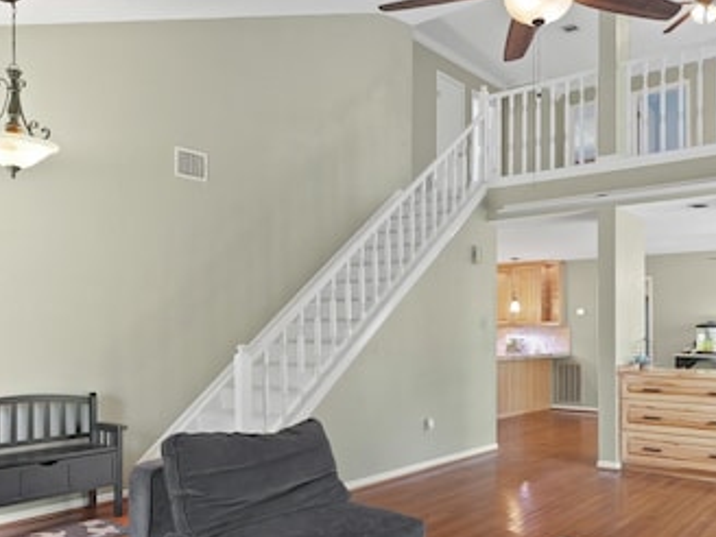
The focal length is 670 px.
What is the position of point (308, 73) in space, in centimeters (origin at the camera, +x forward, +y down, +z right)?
(642, -179, -42)

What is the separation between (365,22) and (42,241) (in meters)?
3.78

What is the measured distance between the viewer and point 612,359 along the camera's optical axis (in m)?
5.95

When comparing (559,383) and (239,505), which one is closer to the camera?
(239,505)

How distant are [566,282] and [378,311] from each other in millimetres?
5590

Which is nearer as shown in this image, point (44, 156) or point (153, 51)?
point (44, 156)

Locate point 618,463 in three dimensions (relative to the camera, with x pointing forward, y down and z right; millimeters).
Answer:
(5866, 1829, 2444)

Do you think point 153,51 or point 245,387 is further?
point 153,51

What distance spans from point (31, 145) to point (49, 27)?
1.10 metres

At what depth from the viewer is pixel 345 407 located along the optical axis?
543 cm

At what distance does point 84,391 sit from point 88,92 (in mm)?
2133

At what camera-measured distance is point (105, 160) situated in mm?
5181

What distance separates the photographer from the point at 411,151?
7581 mm

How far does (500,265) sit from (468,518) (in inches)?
275

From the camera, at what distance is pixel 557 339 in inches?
404

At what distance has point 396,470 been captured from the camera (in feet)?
19.1

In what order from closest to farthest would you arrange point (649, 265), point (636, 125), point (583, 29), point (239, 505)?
1. point (239, 505)
2. point (636, 125)
3. point (583, 29)
4. point (649, 265)

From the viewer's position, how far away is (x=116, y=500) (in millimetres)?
4683

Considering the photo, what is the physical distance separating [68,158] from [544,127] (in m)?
6.25

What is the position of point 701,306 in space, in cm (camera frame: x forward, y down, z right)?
(915, 55, 502)

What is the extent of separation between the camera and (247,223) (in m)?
5.93

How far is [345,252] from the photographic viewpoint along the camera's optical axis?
597cm

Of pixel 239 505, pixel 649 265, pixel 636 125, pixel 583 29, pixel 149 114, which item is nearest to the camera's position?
pixel 239 505
